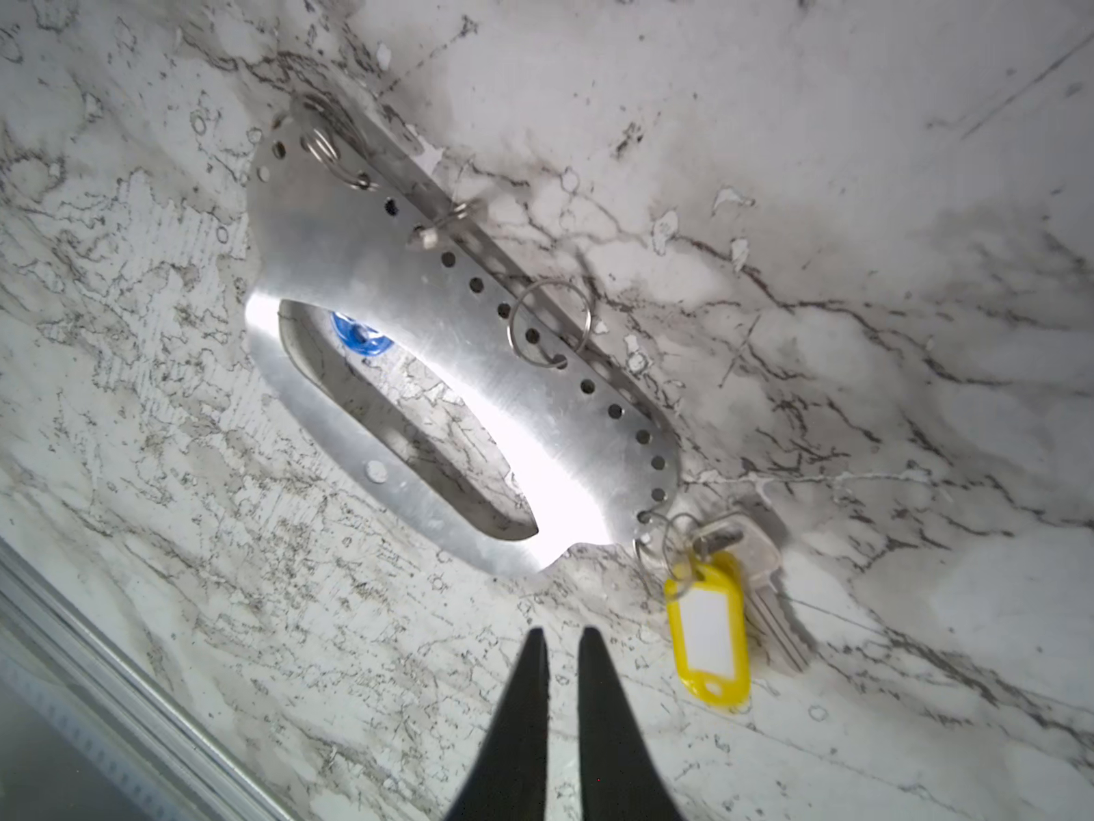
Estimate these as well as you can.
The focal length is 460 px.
**Compute the depth of the yellow tag seen at (705,617) in camera coordinates. Measure in centimetres. Return JSON.**
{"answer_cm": 13.4}

**Looking at the picture, what's the actual width of the yellow tag seen at (705,617)? Measure in centimetres. Return JSON.**
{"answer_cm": 2.1}

**How long is the yellow tag seen at (705,617), measured along its longest visible side? Measure in centimetres. Return JSON.**
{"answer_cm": 4.4}

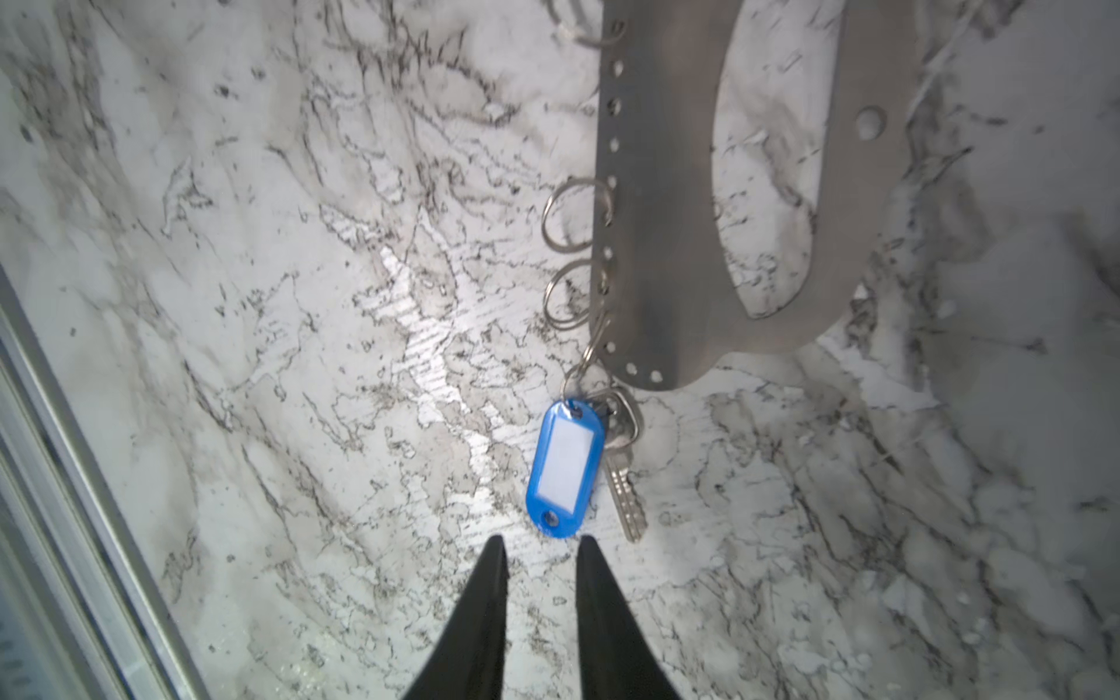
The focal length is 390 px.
**Compute the depth of the blue tag seen at (573,433) in camera coordinates. Measure in centimetres. Return JSON.**
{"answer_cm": 13.2}

**Looking at the picture, what's the actual width of the blue tag seen at (573,433)? Measure in centimetres. Return JSON.**
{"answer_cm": 2.1}

**How long is the blue tag seen at (573,433), measured along its longest visible side? Measure in centimetres. Return JSON.**
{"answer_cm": 4.8}

